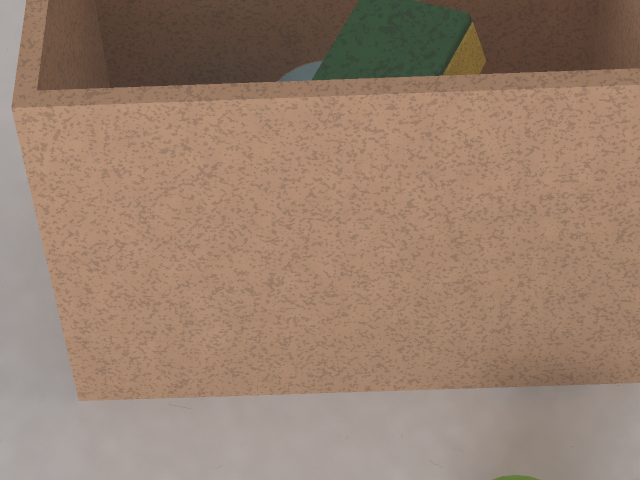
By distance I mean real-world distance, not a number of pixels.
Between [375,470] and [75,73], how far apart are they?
0.838ft

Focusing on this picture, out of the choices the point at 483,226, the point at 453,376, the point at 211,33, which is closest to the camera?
the point at 483,226

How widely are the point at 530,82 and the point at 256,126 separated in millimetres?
125

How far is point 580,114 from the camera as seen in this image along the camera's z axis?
0.88 metres

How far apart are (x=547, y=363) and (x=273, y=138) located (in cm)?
21.9

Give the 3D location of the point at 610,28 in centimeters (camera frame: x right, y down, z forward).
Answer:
(15.4, -11.2, 103.3)

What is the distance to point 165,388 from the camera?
1.03 meters

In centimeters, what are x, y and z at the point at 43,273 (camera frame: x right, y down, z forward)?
(-15.6, 1.9, 110.1)

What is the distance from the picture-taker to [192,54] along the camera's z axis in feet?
3.64

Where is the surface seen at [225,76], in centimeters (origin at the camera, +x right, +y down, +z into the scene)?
(-5.4, -9.4, 112.3)

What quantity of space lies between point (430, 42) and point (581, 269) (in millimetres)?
135

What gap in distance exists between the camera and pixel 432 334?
39.35 inches

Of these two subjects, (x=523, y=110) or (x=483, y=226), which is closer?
(x=523, y=110)

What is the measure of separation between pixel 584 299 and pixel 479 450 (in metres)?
0.10

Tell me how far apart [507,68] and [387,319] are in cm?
20.4

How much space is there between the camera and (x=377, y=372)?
3.356ft

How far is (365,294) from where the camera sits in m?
0.97

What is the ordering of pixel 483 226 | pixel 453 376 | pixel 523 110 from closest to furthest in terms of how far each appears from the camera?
1. pixel 523 110
2. pixel 483 226
3. pixel 453 376

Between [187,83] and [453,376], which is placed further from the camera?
[187,83]

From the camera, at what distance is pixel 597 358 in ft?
3.33

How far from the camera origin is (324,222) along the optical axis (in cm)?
93.4

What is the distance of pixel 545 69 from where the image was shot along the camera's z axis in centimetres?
112.0

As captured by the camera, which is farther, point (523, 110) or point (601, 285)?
point (601, 285)
